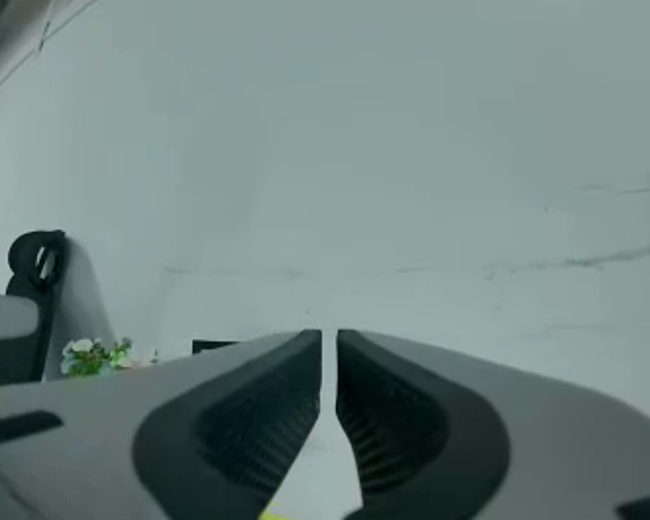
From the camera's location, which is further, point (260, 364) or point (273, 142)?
point (273, 142)

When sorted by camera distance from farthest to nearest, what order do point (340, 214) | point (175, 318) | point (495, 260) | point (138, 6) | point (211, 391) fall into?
point (138, 6) → point (175, 318) → point (340, 214) → point (495, 260) → point (211, 391)

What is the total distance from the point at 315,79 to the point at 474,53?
298mm

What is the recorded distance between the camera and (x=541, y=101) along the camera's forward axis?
372 millimetres

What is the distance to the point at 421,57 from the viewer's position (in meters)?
0.425

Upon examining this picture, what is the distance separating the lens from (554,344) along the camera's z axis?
39.1 cm

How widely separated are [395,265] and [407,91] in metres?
0.296

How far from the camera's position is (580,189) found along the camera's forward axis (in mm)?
366

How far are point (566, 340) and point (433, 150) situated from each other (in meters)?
0.363

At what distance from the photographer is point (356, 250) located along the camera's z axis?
47.8 cm

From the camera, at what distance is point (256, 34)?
1.719 feet

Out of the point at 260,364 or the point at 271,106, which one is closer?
the point at 260,364

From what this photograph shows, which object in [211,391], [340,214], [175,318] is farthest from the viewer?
[175,318]

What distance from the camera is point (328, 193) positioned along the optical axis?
1.602 feet

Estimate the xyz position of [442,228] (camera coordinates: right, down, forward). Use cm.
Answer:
(18.0, -4.3, 43.5)

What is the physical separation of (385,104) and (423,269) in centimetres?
28.1

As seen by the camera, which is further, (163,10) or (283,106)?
(163,10)

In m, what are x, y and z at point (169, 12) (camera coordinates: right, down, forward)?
(-0.472, -0.698, 0.612)

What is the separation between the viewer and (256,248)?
53.3 centimetres

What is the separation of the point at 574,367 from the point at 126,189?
3.188ft

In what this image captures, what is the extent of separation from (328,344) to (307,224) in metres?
0.202

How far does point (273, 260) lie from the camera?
0.522 metres

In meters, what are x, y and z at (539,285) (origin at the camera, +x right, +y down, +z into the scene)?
(0.316, 0.052, 0.396)
